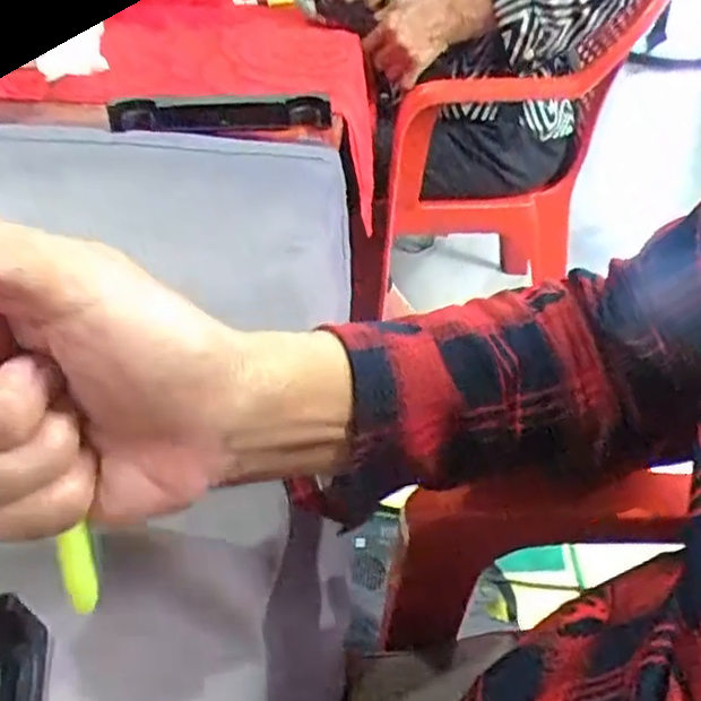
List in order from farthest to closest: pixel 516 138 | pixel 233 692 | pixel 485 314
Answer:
pixel 516 138, pixel 485 314, pixel 233 692

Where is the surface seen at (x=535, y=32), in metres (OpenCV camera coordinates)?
(0.222, -0.382, 0.852)

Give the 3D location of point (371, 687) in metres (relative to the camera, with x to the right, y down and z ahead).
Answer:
(0.011, 0.175, 0.368)

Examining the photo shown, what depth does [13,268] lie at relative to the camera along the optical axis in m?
0.178

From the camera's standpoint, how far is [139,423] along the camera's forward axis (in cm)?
20.1

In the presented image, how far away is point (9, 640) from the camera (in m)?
0.251

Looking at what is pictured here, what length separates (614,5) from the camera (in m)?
0.808

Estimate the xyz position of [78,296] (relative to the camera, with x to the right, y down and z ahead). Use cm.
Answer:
(-7.0, -1.4, 18.2)

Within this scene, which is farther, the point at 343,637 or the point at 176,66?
the point at 176,66

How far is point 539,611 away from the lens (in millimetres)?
676

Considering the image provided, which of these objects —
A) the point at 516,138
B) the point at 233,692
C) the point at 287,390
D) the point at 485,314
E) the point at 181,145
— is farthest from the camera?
the point at 516,138

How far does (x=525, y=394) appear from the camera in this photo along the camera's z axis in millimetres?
292

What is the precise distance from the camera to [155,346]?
0.630ft

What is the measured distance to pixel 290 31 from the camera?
0.885 metres

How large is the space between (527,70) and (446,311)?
69.4cm

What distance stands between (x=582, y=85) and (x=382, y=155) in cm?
25.0

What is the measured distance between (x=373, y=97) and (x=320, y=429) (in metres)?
0.825

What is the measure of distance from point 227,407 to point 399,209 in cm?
80.0

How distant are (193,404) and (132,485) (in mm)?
34

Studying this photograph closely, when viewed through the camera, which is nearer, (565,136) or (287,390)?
(287,390)

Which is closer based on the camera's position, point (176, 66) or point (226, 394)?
point (226, 394)

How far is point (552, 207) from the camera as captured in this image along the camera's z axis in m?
1.072

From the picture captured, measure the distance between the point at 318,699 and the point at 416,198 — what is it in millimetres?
745
